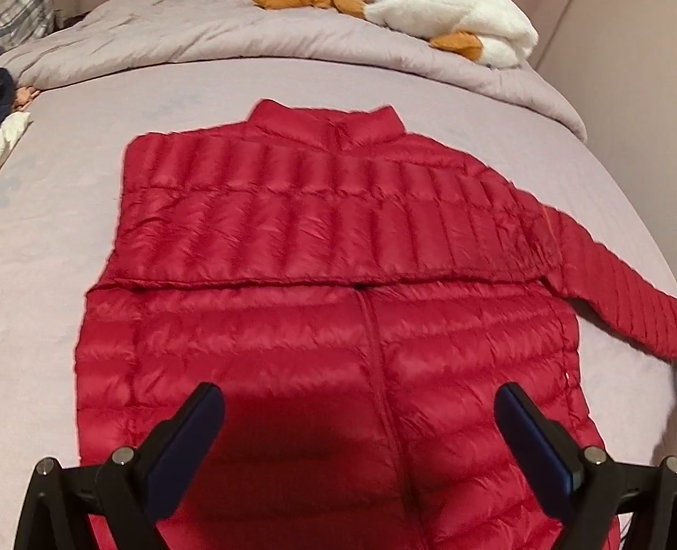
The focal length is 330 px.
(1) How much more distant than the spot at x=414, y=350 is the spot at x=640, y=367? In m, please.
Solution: 0.05 m.
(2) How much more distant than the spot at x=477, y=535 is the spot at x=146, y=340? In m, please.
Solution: 0.05 m.
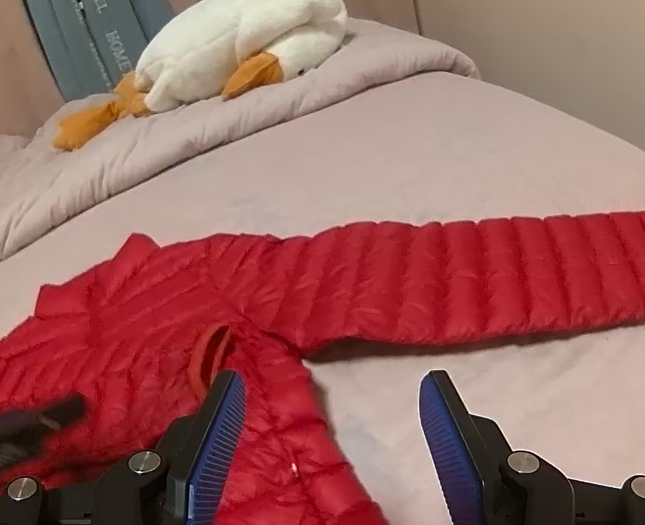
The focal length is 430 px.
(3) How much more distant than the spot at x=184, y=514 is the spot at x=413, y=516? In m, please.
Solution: 0.16 m.
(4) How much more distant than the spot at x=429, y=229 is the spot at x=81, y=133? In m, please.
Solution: 0.54 m.
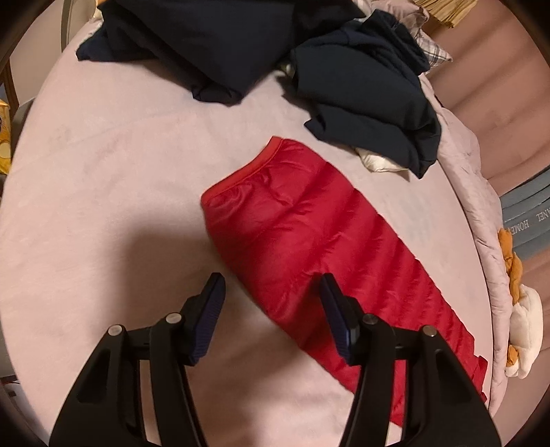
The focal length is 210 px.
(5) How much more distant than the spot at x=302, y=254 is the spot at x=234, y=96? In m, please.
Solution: 0.05 m.
